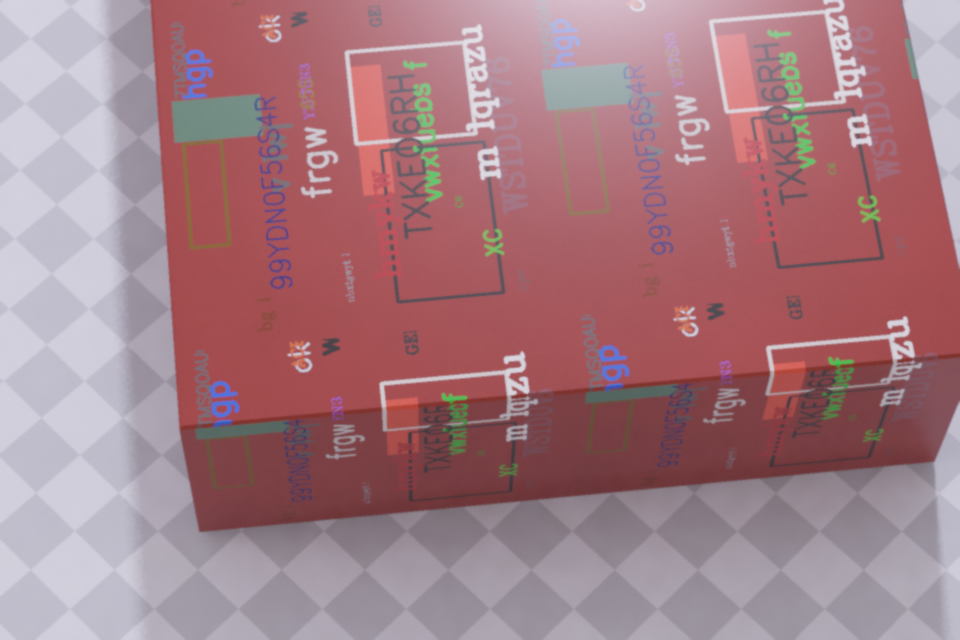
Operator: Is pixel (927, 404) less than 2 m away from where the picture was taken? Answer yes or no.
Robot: yes
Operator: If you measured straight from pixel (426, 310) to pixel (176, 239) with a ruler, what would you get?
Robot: Estimated: 0.065 m.
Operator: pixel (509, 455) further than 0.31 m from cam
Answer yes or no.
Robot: yes
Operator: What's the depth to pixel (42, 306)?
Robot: It's roughly 0.751 m from the lens.
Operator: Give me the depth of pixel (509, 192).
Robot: 0.693 m.
